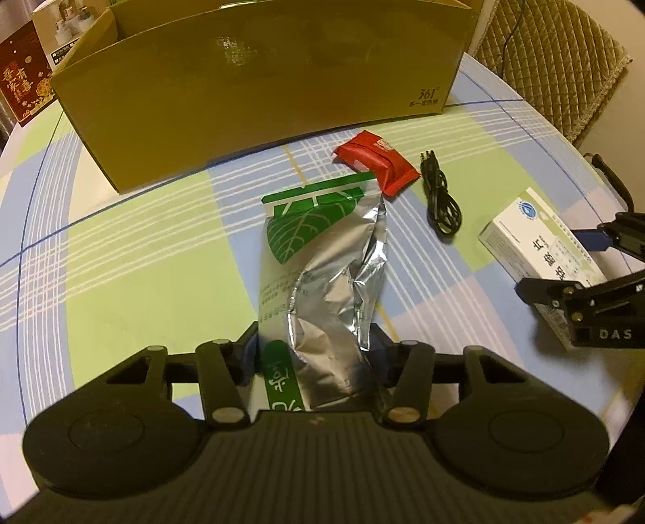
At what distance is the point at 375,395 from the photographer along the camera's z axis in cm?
11.3

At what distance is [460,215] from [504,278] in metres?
0.063

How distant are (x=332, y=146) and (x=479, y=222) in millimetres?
142

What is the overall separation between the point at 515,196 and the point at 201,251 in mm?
278

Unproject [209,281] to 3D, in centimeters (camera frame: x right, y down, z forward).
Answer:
(-7.1, 1.7, 19.0)

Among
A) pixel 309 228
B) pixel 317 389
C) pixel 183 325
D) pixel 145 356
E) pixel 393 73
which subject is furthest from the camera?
pixel 393 73

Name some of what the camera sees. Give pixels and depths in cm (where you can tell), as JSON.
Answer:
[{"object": "quilted chair", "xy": [556, 61]}, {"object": "coiled black cable", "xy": [442, 202]}, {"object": "medicine box", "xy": [524, 230], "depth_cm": 18.5}, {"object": "big open cardboard box", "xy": [262, 93], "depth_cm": 19.8}, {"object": "crumpled silver foil pouch", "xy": [323, 262], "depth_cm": 13.0}, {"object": "red snack packet", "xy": [375, 161], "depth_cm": 22.1}]

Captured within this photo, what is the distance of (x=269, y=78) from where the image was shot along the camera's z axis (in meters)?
0.189

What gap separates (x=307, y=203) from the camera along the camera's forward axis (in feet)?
0.500

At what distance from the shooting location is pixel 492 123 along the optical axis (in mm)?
292

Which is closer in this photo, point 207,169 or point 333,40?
point 333,40

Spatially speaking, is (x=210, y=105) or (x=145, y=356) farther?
(x=210, y=105)

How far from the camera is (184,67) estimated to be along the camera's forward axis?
0.154 metres

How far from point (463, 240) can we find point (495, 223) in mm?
31

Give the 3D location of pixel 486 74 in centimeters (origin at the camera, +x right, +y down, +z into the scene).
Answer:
(26.8, -28.6, 35.6)

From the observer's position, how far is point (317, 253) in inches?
5.20

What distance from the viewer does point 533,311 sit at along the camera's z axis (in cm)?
18.3

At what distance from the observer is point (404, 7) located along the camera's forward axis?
0.159 m
